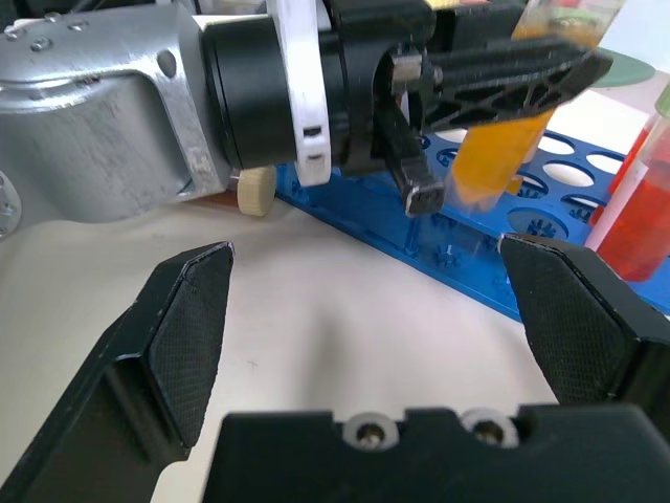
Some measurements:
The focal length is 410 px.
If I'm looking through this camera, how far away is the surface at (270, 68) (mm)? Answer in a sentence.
Measured from the camera, the surface at (270, 68) is 120 millimeters away.
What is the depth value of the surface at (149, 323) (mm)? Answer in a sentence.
The scene depth at the surface at (149, 323) is 66 millimeters.
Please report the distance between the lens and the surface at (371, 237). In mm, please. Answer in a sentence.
The scene depth at the surface at (371, 237) is 231 millimeters.
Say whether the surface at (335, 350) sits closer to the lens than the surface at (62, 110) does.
No
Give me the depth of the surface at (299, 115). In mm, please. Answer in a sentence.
From where the picture was taken, the surface at (299, 115) is about 122 millimeters away.
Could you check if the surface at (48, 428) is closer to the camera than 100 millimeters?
Yes
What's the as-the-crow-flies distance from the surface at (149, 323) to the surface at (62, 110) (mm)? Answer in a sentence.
Taking depth into account, the surface at (149, 323) and the surface at (62, 110) are 71 millimeters apart.
